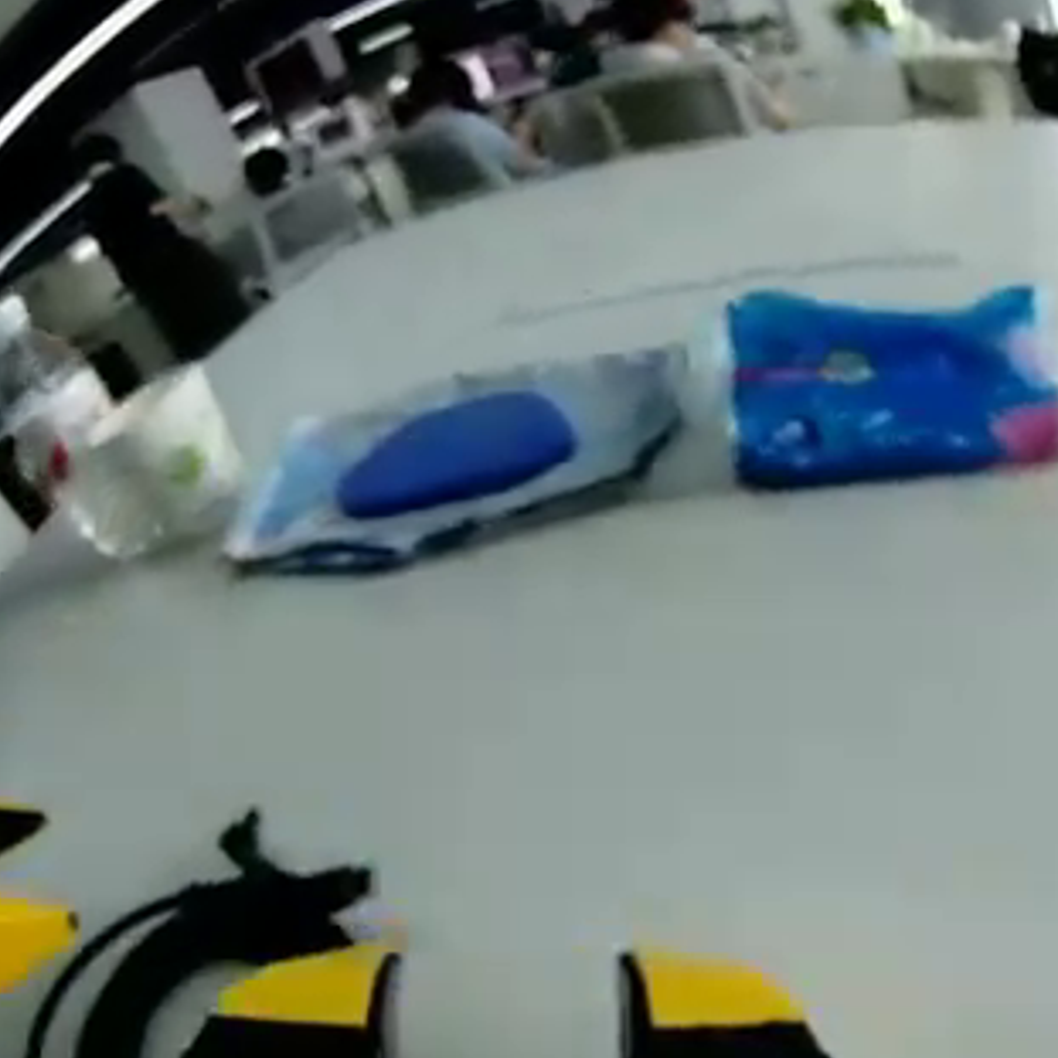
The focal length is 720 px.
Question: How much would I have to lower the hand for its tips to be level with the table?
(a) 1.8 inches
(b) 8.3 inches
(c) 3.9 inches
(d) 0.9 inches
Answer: d

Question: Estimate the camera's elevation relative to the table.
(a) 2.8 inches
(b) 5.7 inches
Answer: b

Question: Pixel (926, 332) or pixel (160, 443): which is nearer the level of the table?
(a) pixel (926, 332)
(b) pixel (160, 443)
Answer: a

